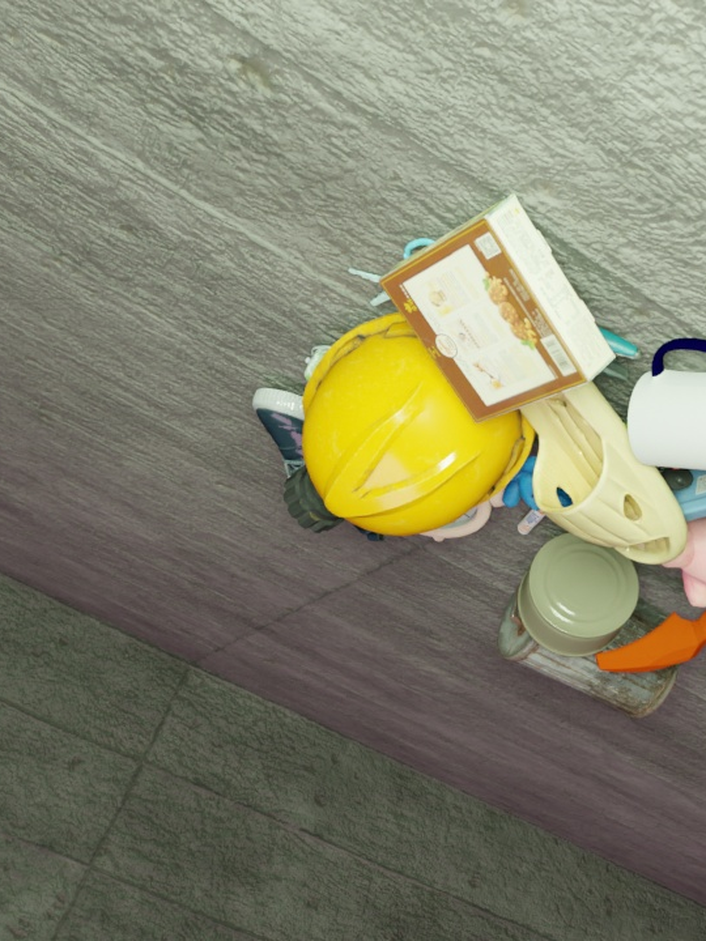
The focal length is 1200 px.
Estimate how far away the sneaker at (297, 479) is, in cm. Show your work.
Edge pixels: (270, 387), (320, 532)
Actual size across the view ≈ 17.1 cm
Apparent size = √((320 - 270)² + (532 - 387)²) = 153 px
Distance = focal length · actual size / apparent size = 1200 · 17.1 / 153 = 134.1 cm
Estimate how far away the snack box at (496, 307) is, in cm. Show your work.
Edge pixels: (447, 234), (548, 397)
Actual size across the view ≈ 14.8 cm
Apparent size = √((548 - 447)² + (397 - 234)²) = 192 px
Distance = focal length · actual size / apparent size = 1200 · 14.8 / 192 = 92.5 cm
